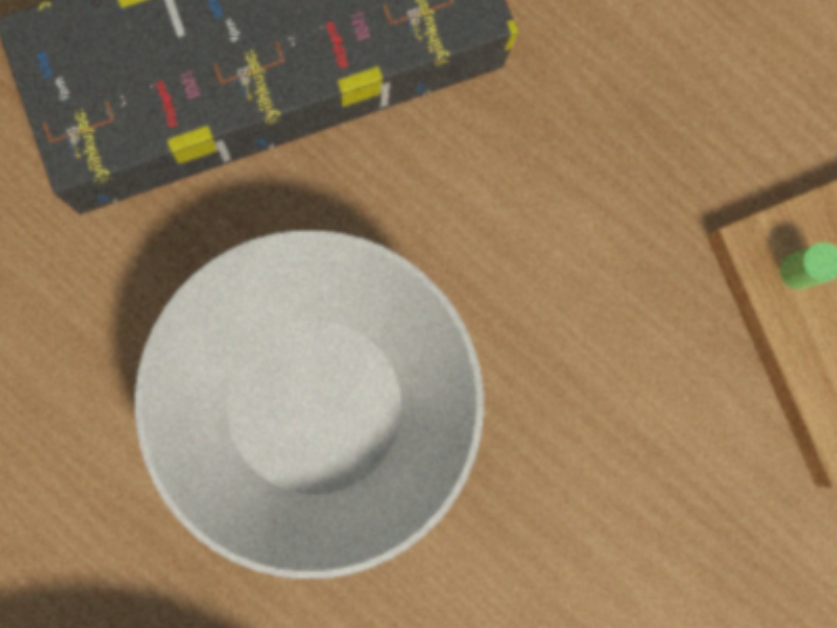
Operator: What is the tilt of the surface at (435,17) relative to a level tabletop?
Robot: ~0°
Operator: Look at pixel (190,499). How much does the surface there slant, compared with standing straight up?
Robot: ~24°
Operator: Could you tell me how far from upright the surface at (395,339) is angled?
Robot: ~25°
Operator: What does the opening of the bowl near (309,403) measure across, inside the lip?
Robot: ~100mm
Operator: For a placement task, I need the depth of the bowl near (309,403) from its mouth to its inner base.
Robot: ~45mm
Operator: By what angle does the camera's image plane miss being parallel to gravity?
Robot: ~82°
